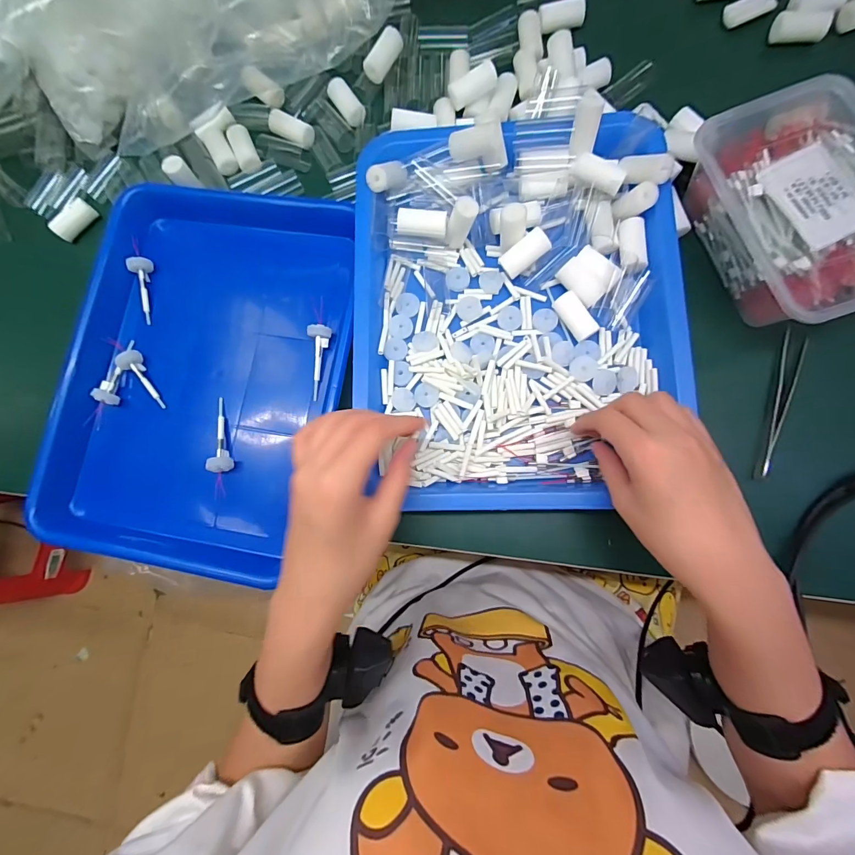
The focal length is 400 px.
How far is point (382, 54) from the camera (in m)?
0.366
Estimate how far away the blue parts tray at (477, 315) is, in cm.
32.5
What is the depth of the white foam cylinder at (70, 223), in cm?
39.9
